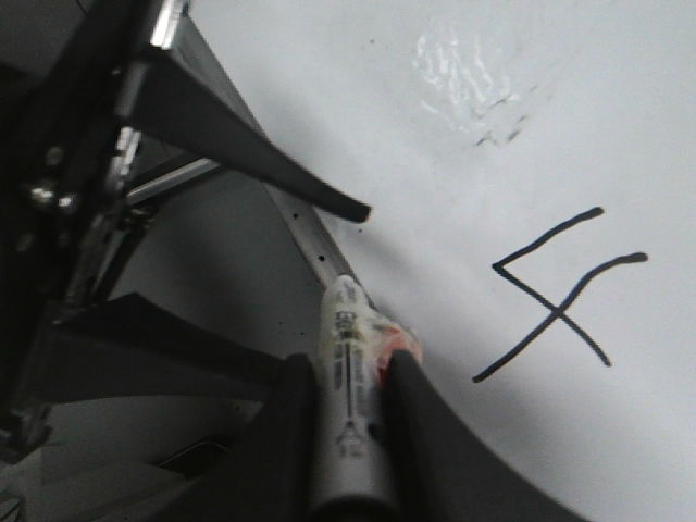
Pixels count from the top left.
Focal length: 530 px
### the depth at the marker @ 346,326? Answer in cm. Reply in plain English.
That's 11.9 cm.

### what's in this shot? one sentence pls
A dark gripper with pointed fingers is near a white object with dark markings, beside a white surface with black lines drawn on it.

### Could you estimate how far the spot at pixel 183,375 is from the camera? Answer in cm. Reply in plain English.
Roughly 15.0 cm.

### Between the spot at pixel 671,410 and the spot at pixel 342,324, which is further from where the shot was taken? Reply in plain English.
Probably the spot at pixel 671,410.

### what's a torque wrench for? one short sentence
It tightens a bolt or nut to a set torque.

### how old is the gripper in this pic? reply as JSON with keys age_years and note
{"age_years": null, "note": "can't tell the gripper's age from a photo"}

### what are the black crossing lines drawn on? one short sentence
The black lines are drawn on a white surface.

### What depth would a depth sensor at the camera report for the spot at pixel 2,377? Answer in cm. Reply in plain English.
Looks like 14.4 cm.

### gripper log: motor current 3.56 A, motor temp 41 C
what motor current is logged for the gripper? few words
3.56 A

